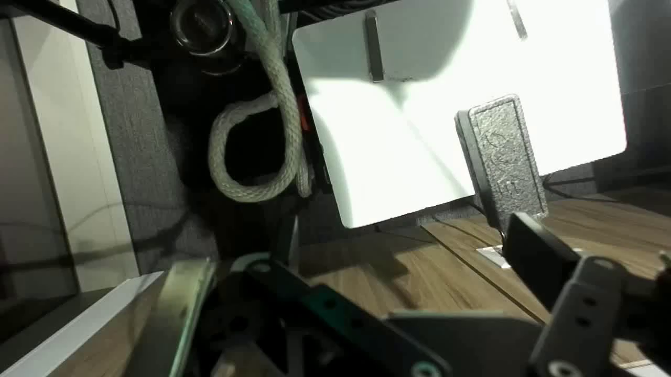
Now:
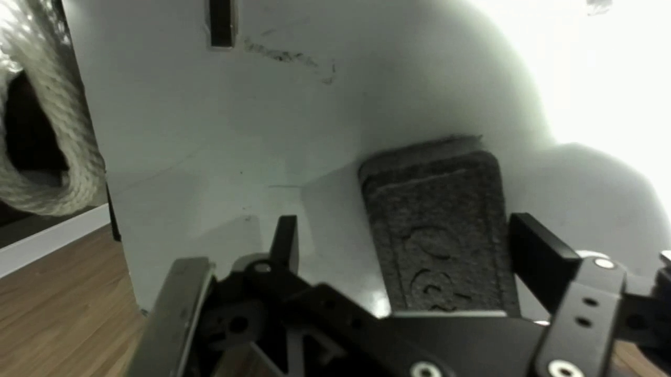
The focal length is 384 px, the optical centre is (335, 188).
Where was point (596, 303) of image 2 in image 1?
on the gripper
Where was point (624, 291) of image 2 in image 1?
on the gripper
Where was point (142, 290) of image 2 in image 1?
[346, 213]
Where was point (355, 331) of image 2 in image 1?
on the gripper
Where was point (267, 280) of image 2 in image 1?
on the gripper
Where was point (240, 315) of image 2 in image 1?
on the gripper
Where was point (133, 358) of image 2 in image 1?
on the gripper
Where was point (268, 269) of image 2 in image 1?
on the gripper
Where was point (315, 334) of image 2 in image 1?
on the gripper
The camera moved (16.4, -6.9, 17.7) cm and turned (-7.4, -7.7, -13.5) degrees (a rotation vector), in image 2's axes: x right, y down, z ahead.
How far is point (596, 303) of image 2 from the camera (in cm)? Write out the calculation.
In image 1: it moves with the camera, so can't triangulate
Depth ≈ 9.2 cm
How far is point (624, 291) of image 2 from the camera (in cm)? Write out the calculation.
In image 1: it moves with the camera, so can't triangulate
Depth ≈ 10.9 cm
